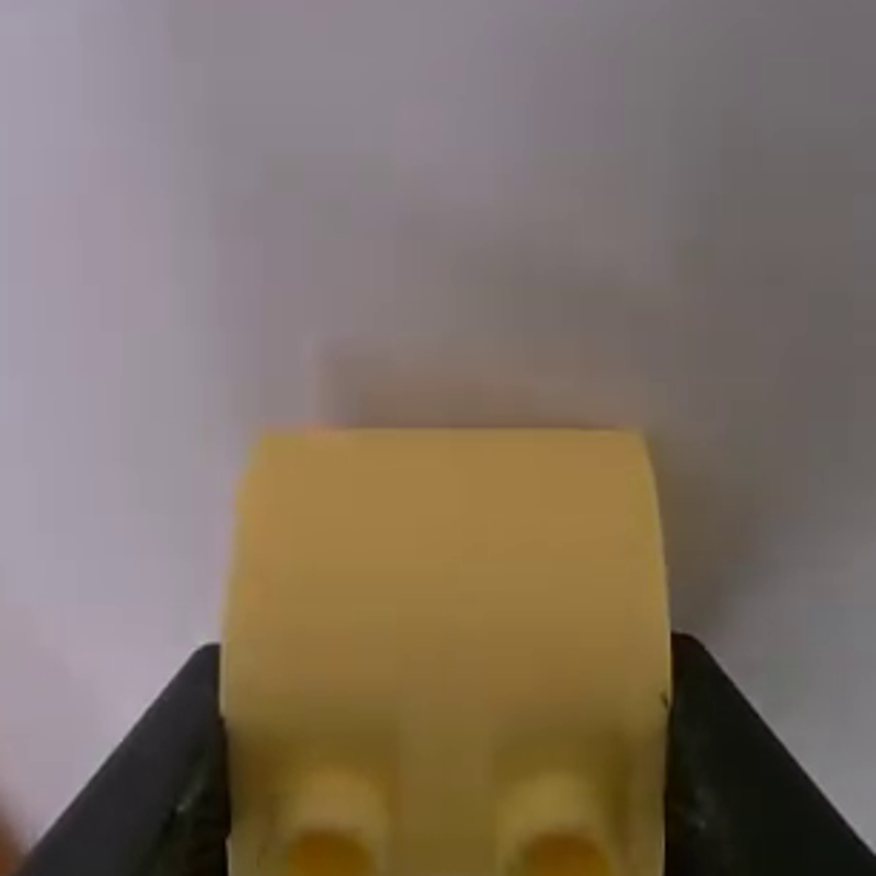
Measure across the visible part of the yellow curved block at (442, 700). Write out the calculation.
True span ≈ 3.1 cm
Endpoints: (223, 700), (669, 700)
Span in pixels = 669 - 223 = 446 px
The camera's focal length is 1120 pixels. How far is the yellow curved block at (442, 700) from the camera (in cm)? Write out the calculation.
Depth = focal length × true span / span in pixels = 1120 × 3.1 / 446 = 7.8 cm
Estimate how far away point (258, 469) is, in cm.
8.9
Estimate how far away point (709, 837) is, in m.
0.068
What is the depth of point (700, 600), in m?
0.095
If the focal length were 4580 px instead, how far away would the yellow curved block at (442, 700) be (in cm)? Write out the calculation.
Depth = focal length × true span / span in pixels = 4580 × 3.1 / 446 = 31.8 cm
